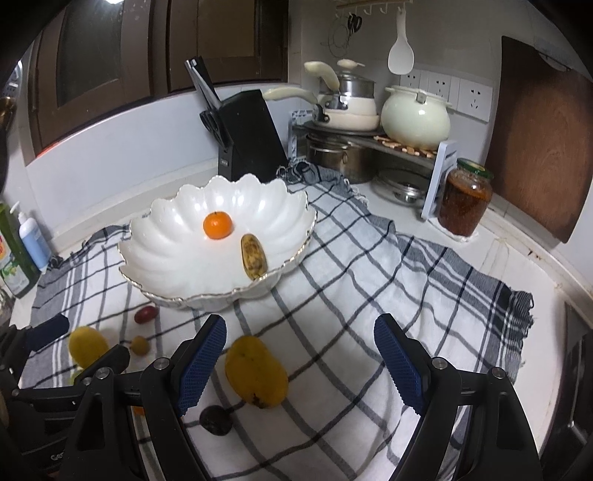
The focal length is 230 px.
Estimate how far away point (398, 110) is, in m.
0.366
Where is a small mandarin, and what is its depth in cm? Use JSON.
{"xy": [218, 225], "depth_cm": 33.5}
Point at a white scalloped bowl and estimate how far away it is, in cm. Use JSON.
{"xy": [166, 236], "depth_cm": 33.9}
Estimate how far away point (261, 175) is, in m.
0.512
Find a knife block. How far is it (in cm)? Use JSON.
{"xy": [250, 136], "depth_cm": 43.8}
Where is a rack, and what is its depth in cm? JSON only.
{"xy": [404, 157], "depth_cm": 37.5}
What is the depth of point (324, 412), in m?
0.172
